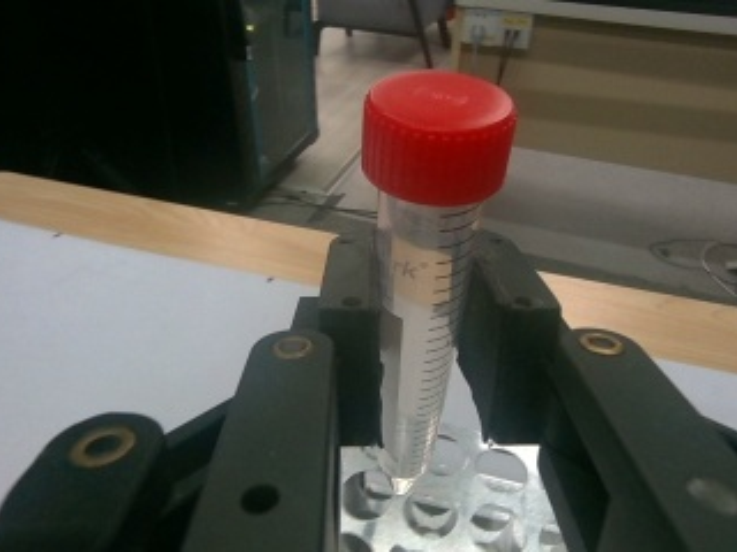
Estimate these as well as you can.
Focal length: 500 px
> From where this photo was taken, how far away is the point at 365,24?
It's 293.4 cm away.
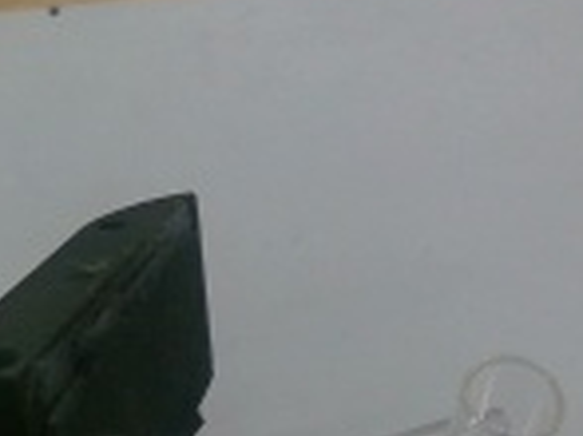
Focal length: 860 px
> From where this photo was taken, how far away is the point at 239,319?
It's 26.1 cm away.
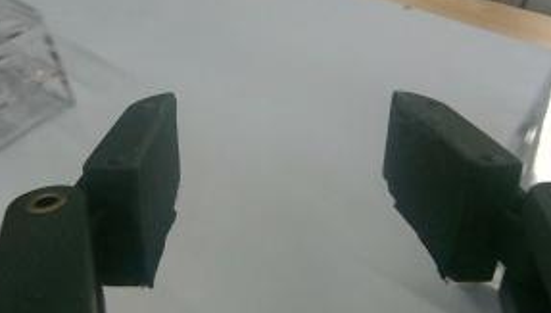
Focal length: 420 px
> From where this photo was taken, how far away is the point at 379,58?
It's 33.3 cm away.
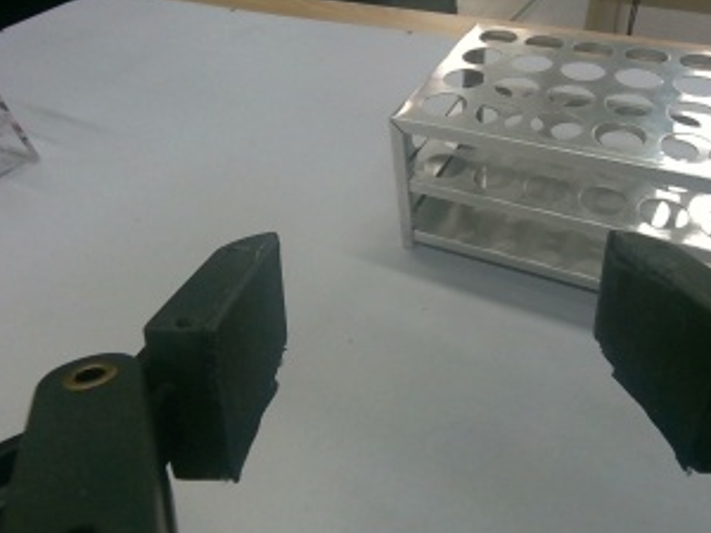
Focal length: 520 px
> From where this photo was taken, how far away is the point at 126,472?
It's 5.5 cm away.
